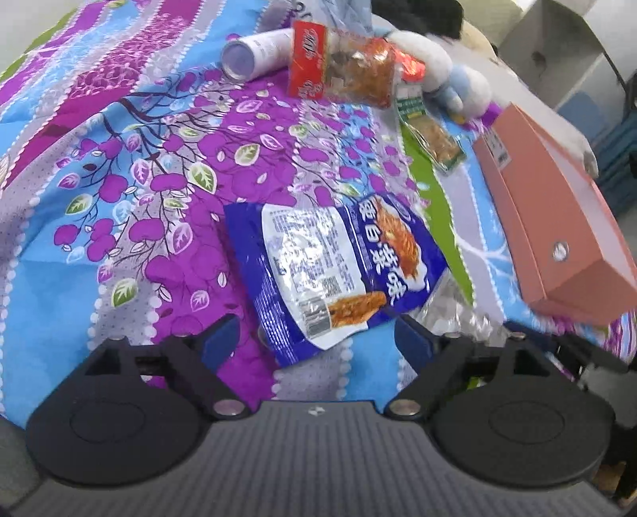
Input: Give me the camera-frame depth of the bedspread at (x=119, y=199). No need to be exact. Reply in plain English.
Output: I'd say 18 cm.
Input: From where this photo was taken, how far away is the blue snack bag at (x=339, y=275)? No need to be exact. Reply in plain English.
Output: About 20 cm.
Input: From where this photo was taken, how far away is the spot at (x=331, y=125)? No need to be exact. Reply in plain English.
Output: Somewhere near 32 cm.
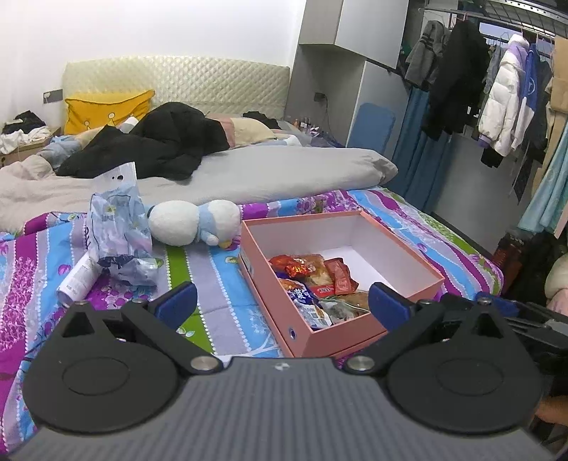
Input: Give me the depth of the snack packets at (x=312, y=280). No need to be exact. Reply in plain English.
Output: I'd say 59 cm.
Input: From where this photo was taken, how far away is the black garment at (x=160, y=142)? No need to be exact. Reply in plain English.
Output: About 86 cm.
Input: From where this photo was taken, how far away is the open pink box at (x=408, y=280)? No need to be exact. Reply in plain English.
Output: Somewhere near 57 cm.
